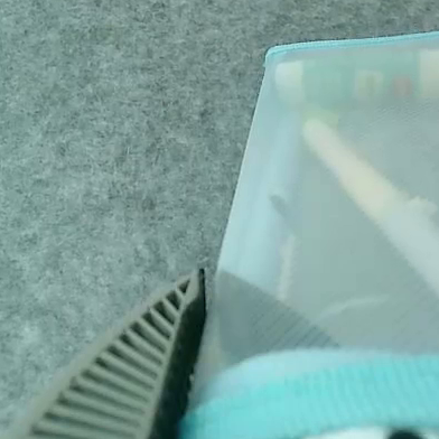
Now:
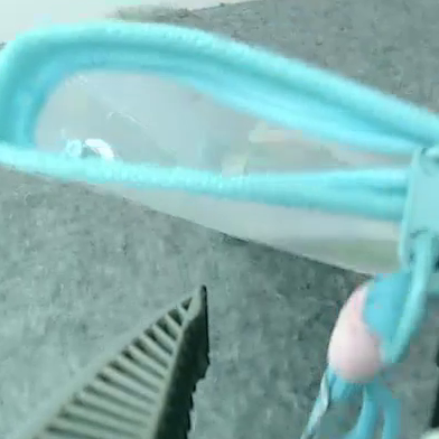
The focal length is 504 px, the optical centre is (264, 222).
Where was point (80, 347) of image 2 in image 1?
[139, 229]
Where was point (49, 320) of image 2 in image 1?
[108, 192]
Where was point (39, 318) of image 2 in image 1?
[97, 188]
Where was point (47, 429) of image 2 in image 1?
on the gripper
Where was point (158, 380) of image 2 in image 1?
on the gripper
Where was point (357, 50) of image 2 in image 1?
out of view
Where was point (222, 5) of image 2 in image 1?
out of view
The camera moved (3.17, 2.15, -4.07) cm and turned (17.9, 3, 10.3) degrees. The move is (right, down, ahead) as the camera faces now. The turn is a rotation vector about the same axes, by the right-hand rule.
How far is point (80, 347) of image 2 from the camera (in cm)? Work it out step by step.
Match in image 1: (139, 229)
Lens distortion: small
With the camera's turn undone = (139, 229) rotated by (-17.9, -3, -10.3) degrees = (120, 420)
Parallax in y = 420 - 347 = 73 px
Pixels from centre = 420 - 222 = 198 px
Depth = (focal length * move down - pixels from centre * move ahead) / parallax = (504 * 2.15 - 198 * (-4.07)) / 73 = (1083.6 - (-805.86)) / 73 = 1889.46 / 73 = 25.9 cm
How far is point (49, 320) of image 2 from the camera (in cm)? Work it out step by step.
Match in image 1: (108, 192)
Lens distortion: small
With the camera's turn undone = (108, 192) rotated by (-17.9, -3, -10.3) degrees = (83, 386)
Parallax in y = 386 - 320 = 66 px
Pixels from centre = 386 - 222 = 164 px
Depth = (focal length * move down - pixels from centre * move ahead) / parallax = (504 * 2.15 - 164 * (-4.07)) / 66 = (1083.6 - (-667.48)) / 66 = 1751.08 / 66 = 26.5 cm
